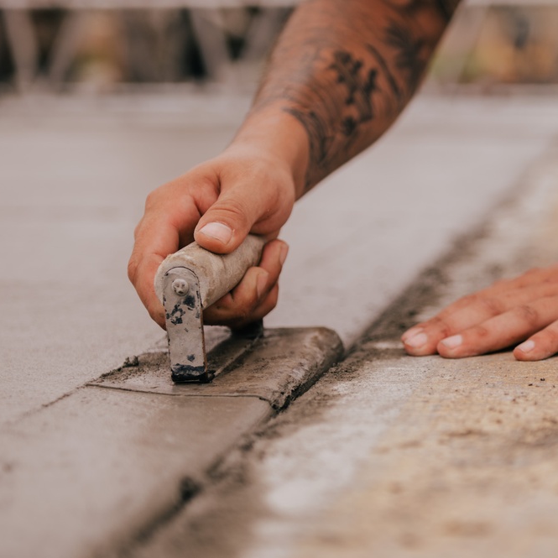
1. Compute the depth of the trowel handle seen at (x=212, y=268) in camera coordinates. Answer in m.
0.783 m
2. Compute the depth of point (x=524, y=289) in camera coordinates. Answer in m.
0.921 m
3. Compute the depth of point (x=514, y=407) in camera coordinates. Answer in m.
0.769 m
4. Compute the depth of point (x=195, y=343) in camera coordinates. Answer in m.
0.795 m
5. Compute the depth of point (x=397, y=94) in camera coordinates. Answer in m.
1.146 m
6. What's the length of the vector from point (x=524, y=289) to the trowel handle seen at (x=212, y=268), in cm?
23.4 cm
